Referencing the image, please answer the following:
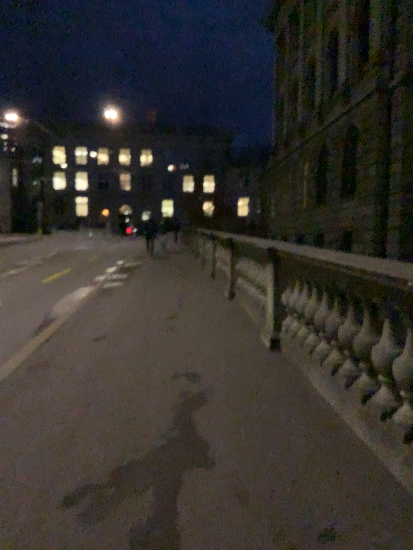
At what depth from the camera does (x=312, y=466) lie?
8.02 ft

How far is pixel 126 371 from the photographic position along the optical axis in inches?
161

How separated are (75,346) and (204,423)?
92.7 inches

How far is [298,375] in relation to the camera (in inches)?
152

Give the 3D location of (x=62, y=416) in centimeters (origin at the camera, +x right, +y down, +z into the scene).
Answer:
(-98, 101, 318)

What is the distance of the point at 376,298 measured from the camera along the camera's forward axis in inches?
110

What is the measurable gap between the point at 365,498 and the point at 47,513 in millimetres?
1462

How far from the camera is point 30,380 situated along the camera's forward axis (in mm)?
3936

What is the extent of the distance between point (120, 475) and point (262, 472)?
0.74 meters

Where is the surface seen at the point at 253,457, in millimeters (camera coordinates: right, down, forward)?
(266, 1041, 2564)

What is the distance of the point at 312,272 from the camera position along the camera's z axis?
3.92m

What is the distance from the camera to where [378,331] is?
2.72m

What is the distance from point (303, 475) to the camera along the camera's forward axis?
237cm

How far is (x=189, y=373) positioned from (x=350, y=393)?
1.43m

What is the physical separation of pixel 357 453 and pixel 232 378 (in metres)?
1.43

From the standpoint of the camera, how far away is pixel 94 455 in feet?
8.63

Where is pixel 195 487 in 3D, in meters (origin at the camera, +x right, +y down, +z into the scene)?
(-0.05, 1.08, 2.29)
